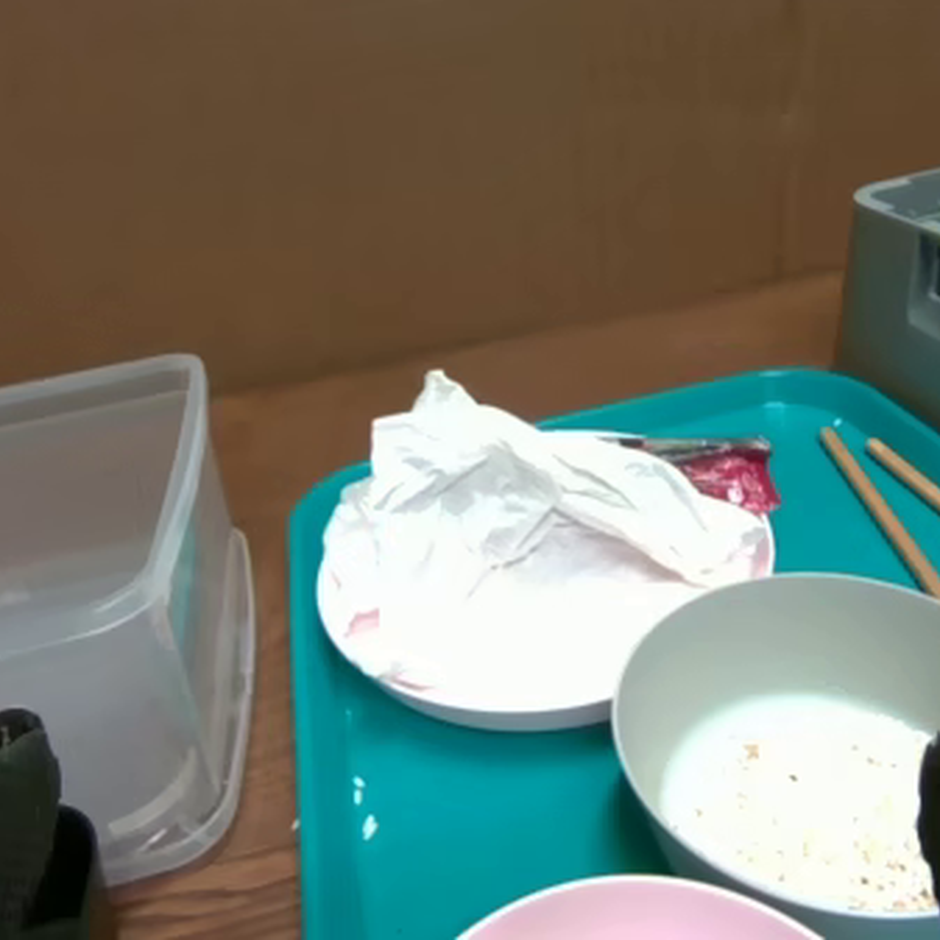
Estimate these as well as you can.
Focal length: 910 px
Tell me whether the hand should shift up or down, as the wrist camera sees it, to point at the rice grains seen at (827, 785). Down.
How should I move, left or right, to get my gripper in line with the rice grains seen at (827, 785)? Right.
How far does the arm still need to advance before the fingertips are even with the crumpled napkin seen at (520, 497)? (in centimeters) 22.2 centimetres.
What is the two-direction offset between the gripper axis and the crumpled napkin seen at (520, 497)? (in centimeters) Right by 0.9 centimetres, down by 9.5 centimetres.
